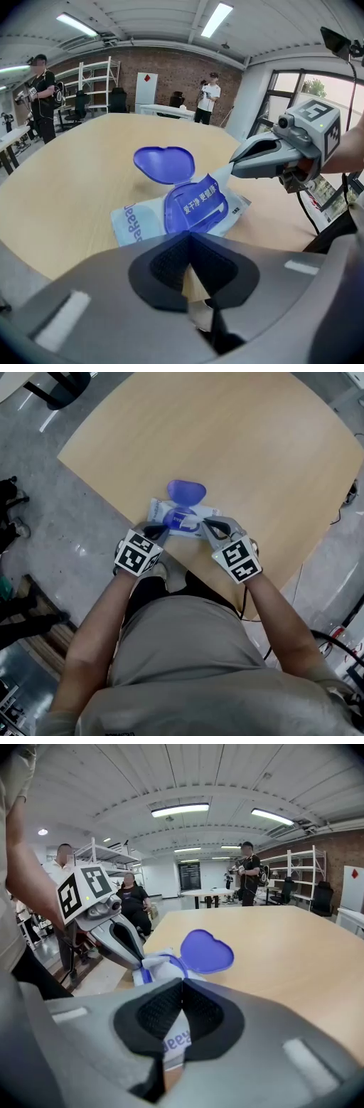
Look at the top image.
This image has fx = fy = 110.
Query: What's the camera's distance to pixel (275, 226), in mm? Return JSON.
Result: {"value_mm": 212}
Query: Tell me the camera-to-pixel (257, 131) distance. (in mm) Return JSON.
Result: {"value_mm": 2868}
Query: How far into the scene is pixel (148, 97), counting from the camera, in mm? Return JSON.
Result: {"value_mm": 2666}
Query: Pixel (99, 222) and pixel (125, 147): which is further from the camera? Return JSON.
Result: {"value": "pixel (125, 147)"}
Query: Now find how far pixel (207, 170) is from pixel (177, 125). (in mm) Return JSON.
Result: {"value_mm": 513}
